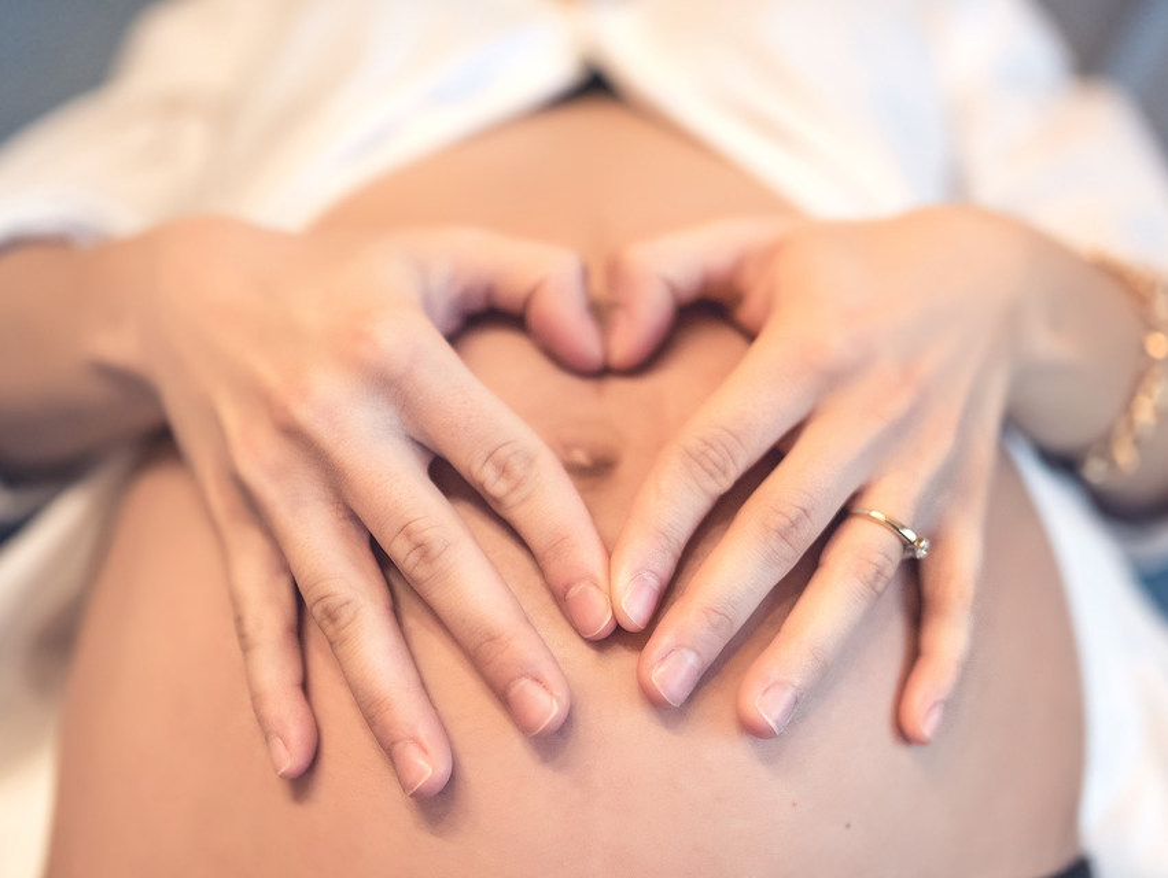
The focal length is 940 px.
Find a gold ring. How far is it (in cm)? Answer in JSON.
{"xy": [899, 530], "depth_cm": 21.4}
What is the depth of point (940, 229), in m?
0.249
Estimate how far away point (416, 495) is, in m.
0.200
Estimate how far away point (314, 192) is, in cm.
31.8
